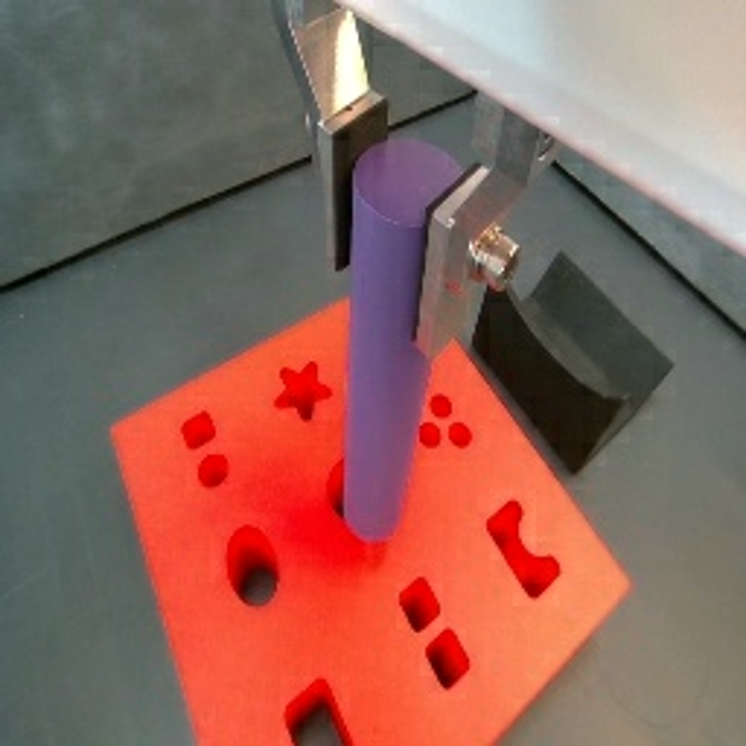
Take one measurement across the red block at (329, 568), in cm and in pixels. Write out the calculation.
Real size: about 23.1 cm
Edge pixels: (172, 654), (538, 455)
Apparent size = sqrt((538 - 172)^2 + (654 - 455)^2) = 417 px
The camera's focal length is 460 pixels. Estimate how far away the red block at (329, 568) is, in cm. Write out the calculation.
Distance from the camera = focal length * real size / apparent size = 460 * 23.1 / 417 = 25.5 cm
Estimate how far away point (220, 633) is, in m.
0.235
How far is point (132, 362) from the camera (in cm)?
37.2
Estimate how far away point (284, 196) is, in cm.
48.6
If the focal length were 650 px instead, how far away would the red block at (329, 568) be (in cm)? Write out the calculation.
Distance from the camera = focal length * real size / apparent size = 650 * 23.1 / 417 = 36.0 cm
